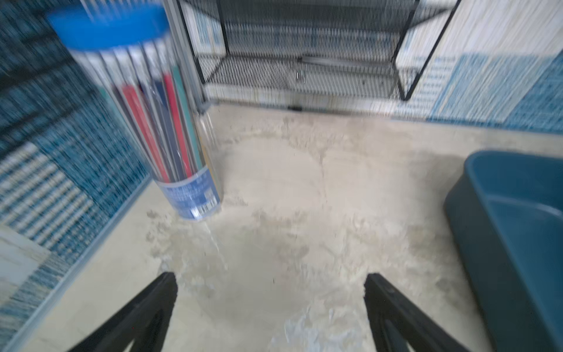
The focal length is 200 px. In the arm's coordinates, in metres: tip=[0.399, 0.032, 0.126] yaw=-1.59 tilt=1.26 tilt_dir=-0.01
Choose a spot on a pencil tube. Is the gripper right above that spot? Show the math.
Pencil tube: pixel (159, 128)
Spot straight below the gripper: (279, 328)
Gap right in the image ~ -0.093 m
Gap up in the image ~ 0.102 m
Image right, in the arm's axes = (cos(yaw), sin(yaw)) = (cos(-1.59), sin(-1.59)) = (-0.019, -1.000)
Image up, in the arm's axes = (-sin(yaw), cos(yaw)) = (1.000, -0.019)
Move = gap right * image right + gap up * image up = -0.093 * (-0.019, -1.000) + 0.102 * (1.000, -0.019) = (0.104, 0.091) m
Target = tip + move = (0.399, 0.032) + (0.104, 0.091) = (0.503, 0.123) m
Length of the move = sqrt(0.104**2 + 0.091**2) = 0.138 m
Lined up (within 0.02 m)? 0.138 >= 0.02, so no
